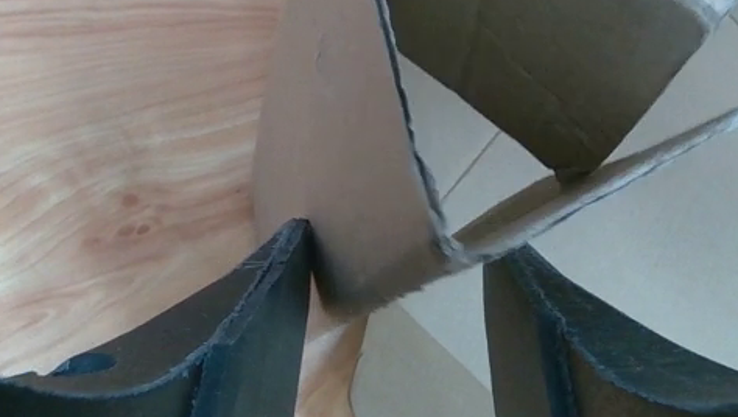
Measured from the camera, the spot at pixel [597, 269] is 0.294 m away.
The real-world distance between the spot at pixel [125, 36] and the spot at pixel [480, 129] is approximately 0.146 m.
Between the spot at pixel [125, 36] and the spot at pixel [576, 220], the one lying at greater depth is the spot at pixel [576, 220].
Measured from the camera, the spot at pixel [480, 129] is 0.287 m away.
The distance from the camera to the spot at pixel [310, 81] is 0.128 m.
